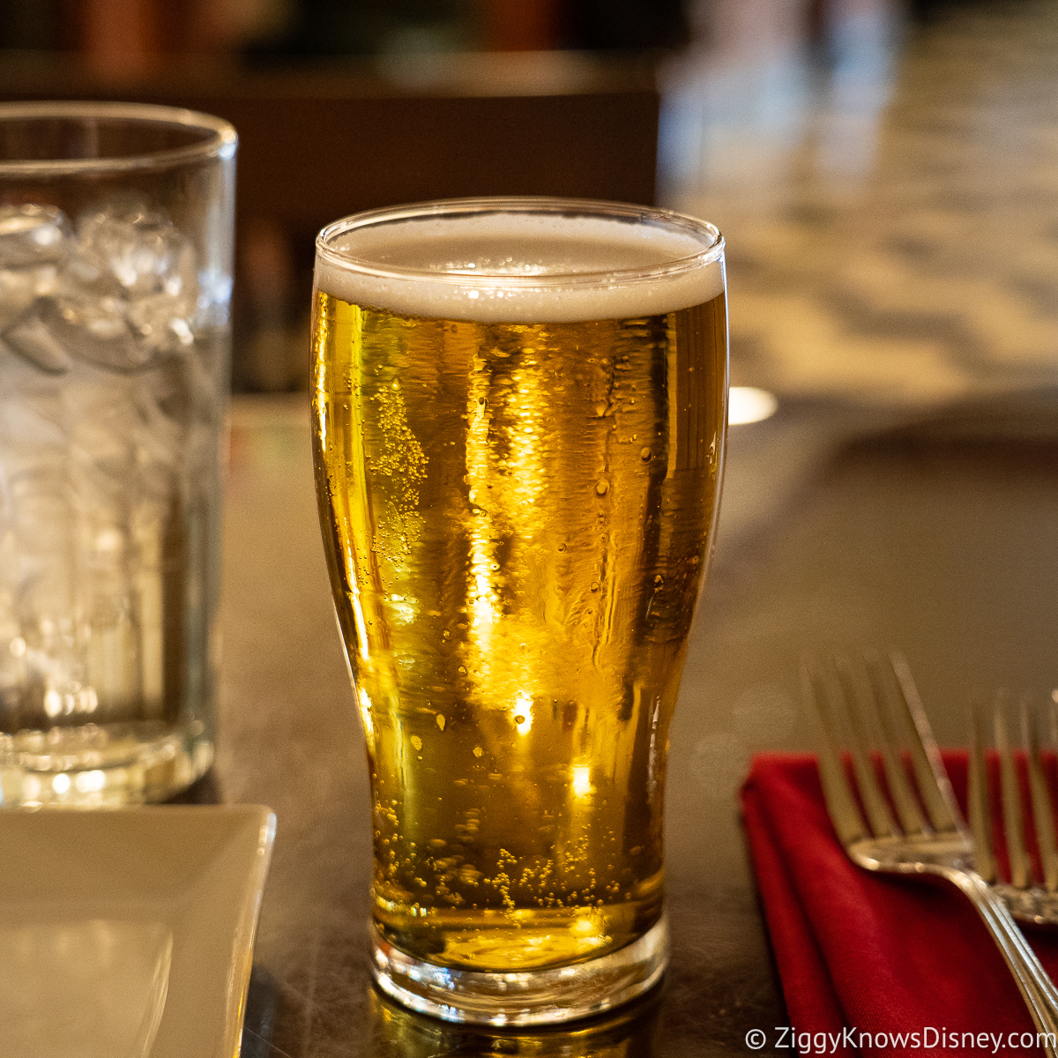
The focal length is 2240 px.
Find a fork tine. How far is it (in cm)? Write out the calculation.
Location: (1011, 804)
Edge pixels: (999, 698), (1022, 887)
Size in pixels = √((1022 − 999)² + (887 − 698)²) = 190 px
Physical size ≈ 4.1 cm
Depth = focal length × physical size / size in pixels = 2240 × 4.1 / 190 = 48.3 cm
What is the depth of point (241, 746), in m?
0.54
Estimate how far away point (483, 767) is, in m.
0.43
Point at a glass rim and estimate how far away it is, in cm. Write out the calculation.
Location: (519, 207)
Edge pixels: (316, 239), (723, 239)
Size in pixels = 723 − 316 = 407 px
Physical size ≈ 8.1 cm
Depth = focal length × physical size / size in pixels = 2240 × 8.1 / 407 = 44.6 cm
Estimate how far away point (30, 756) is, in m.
0.51
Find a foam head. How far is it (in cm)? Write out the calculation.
Location: (522, 260)
Edge pixels: (318, 260), (721, 264)
Size in pixels = √((721 − 318)² + (264 − 260)²) = 403 px
Physical size ≈ 7.9 cm
Depth = focal length × physical size / size in pixels = 2240 × 7.9 / 403 = 43.9 cm
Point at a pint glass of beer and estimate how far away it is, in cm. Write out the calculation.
Location: (517, 578)
Edge pixels: (517, 1023), (523, 197)
Size in pixels = √((523 − 517)² + (1023 − 197)²) = 826 px
Physical size ≈ 15.9 cm
Depth = focal length × physical size / size in pixels = 2240 × 15.9 / 826 = 43.1 cm
